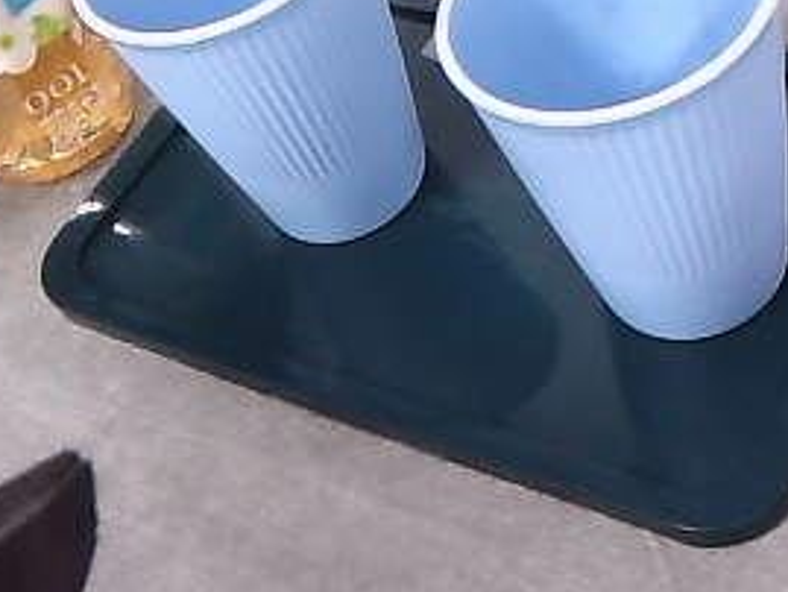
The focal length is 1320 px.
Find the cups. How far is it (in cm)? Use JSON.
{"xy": [241, 33], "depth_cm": 33.9}
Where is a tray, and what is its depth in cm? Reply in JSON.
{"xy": [549, 411], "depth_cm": 35.8}
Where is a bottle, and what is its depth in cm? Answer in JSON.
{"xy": [24, 89], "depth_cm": 44.4}
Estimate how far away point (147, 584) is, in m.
0.362
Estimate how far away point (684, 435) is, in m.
0.343
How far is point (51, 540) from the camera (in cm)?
11.2
